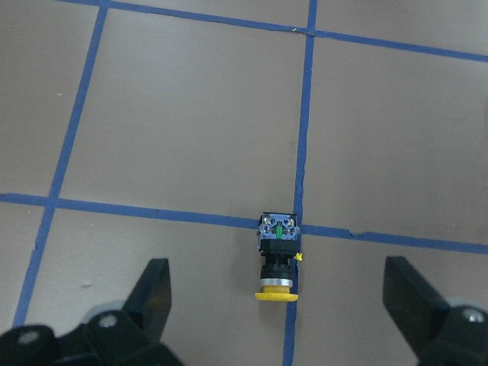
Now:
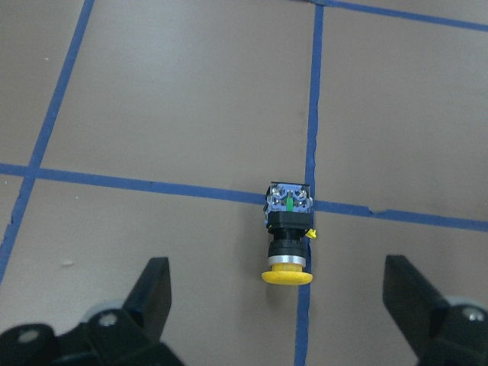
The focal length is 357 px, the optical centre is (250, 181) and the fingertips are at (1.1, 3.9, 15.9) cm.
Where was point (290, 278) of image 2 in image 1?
[279, 298]
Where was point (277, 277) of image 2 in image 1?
[267, 298]
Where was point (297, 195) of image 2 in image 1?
[286, 224]
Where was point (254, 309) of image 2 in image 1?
[247, 322]
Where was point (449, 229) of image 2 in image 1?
[420, 249]
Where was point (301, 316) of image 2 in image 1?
[289, 328]
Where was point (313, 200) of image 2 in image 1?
[299, 228]
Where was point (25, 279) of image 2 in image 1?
[50, 299]
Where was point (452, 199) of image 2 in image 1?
[424, 222]
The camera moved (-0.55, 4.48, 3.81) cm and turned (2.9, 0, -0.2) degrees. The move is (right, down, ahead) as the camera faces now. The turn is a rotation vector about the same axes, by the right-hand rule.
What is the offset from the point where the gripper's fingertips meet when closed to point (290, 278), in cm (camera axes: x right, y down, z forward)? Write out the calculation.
Match in image 1: (279, 298)
Lens distortion: small
Without the rotation = (279, 298) rotated by (-2.9, 0, 0.2) degrees = (279, 318)
Parallax in y = 318 - 278 = 40 px
Pixels from centre = 318 - 181 = 137 px
Depth = (focal length * move down - pixels from centre * move ahead) / parallax = (357 * 4.48 - 137 * 3.81) / 40 = (1599.36 - 521.97) / 40 = 1077.39 / 40 = 26.9 cm
Right of the camera = (x - centre x) * depth / focal length = (290 - 250) * 26.9 / 357 = 3.0 cm
Down from the camera = (y - centre y) * depth / focal length = (278 - 181) * 26.9 / 357 = 7.3 cm
Offset = (right, down, depth) - fingertips = (3.0, 7.3, 26.9) - (1.1, 3.9, 15.9) = (1.9, 3.4, 11.0) cm
Would closing now pinch that exact spot? no
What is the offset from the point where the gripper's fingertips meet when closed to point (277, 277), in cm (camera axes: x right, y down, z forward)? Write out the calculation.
Match in image 1: (267, 298)
Lens distortion: small
Without the rotation = (267, 298) rotated by (-2.9, 0, 0.2) degrees = (267, 318)
Parallax in y = 318 - 277 = 41 px
Pixels from centre = 318 - 181 = 137 px
Depth = (focal length * move down - pixels from centre * move ahead) / parallax = (357 * 4.48 - 137 * 3.81) / 41 = (1599.36 - 521.97) / 41 = 1077.39 / 41 = 26.3 cm
Right of the camera = (x - centre x) * depth / focal length = (277 - 250) * 26.3 / 357 = 2.0 cm
Down from the camera = (y - centre y) * depth / focal length = (277 - 181) * 26.3 / 357 = 7.1 cm
Offset = (right, down, depth) - fingertips = (2.0, 7.1, 26.3) - (1.1, 3.9, 15.9) = (0.9, 3.2, 10.4) cm
Would closing now pinch that exact spot? no
